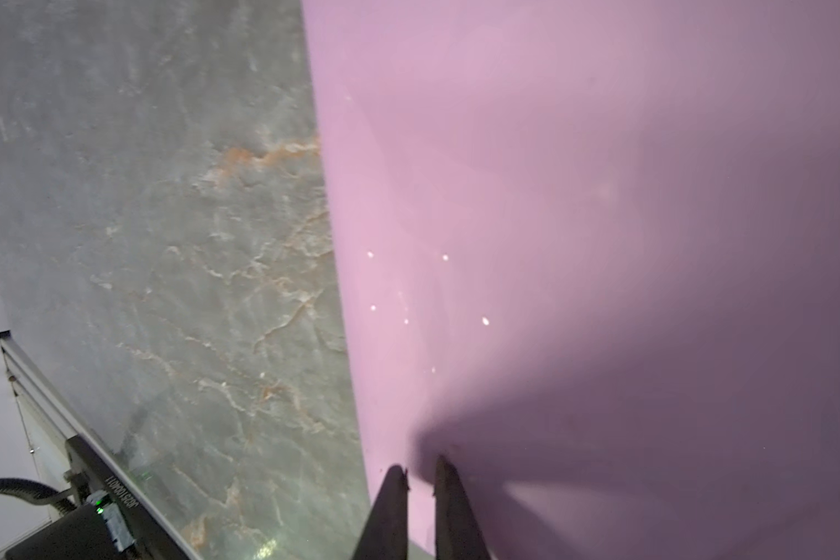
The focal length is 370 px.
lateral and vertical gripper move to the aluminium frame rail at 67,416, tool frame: left: 335 mm, down: 189 mm
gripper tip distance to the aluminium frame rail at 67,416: 436 mm
